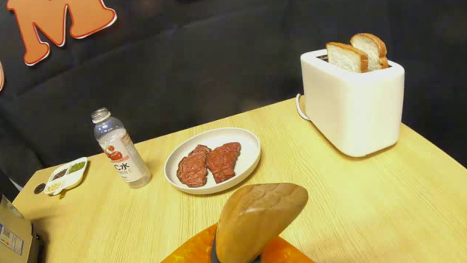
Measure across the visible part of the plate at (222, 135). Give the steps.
Physical size ≈ 19.8 cm
Opposite edges: (165, 177), (260, 145)
Size in pixels = √((260 - 165)² + (177 - 145)²) = 100 px
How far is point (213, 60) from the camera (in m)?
0.606
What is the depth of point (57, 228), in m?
0.360
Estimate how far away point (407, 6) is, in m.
0.475
